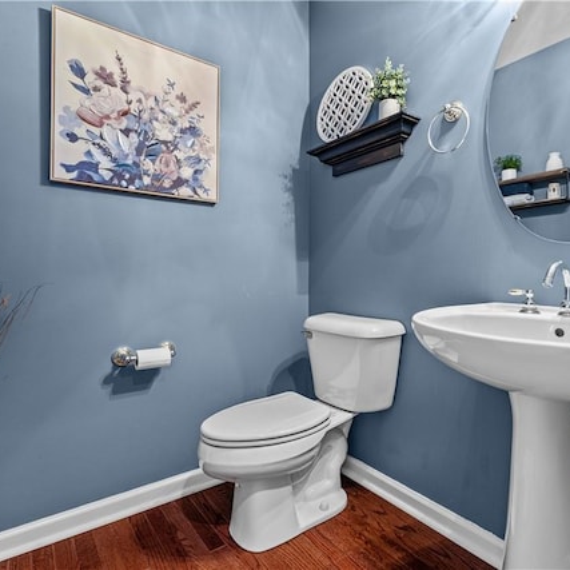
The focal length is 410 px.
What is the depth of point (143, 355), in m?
1.511
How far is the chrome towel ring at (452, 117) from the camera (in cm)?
138.6
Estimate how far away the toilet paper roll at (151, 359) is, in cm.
151.7
